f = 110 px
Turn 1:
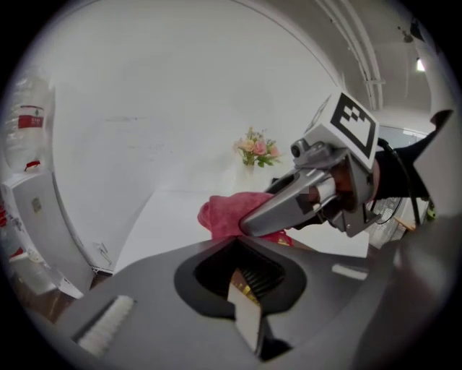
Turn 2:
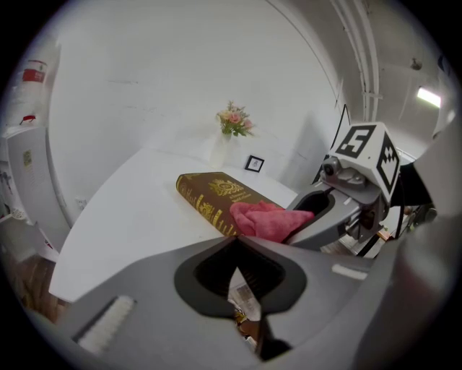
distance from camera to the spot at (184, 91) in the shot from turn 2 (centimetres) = 40.7
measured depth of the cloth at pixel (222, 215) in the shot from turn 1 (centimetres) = 11.4
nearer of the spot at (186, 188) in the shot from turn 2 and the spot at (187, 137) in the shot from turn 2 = spot at (186, 188) in the shot from turn 2
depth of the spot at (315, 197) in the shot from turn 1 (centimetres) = 8.3
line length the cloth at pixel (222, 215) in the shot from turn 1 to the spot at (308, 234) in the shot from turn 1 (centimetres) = 36.8
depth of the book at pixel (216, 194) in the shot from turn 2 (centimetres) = 20.7
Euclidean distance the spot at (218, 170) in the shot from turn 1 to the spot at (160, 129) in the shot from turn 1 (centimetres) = 31.4
